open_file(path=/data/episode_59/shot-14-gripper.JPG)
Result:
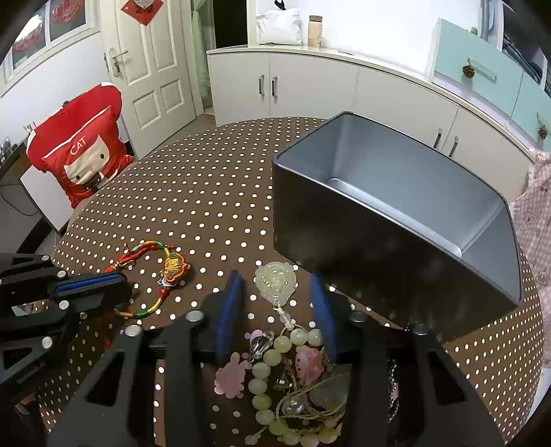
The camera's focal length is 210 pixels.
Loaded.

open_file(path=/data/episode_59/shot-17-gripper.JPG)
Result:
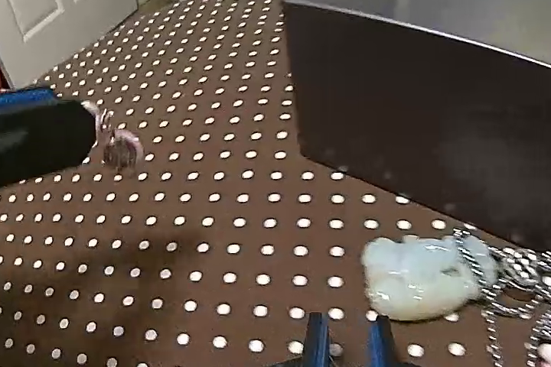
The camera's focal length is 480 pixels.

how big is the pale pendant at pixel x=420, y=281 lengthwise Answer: I'd put the pale pendant at pixel x=420, y=281 at 4.2cm.
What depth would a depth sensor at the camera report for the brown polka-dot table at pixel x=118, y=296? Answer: I'd estimate 14.7cm.
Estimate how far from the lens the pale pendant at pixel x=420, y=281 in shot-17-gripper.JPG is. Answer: Depth: 14.0cm.
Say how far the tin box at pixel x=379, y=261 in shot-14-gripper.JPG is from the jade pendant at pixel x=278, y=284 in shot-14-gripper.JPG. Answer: I get 6.0cm.
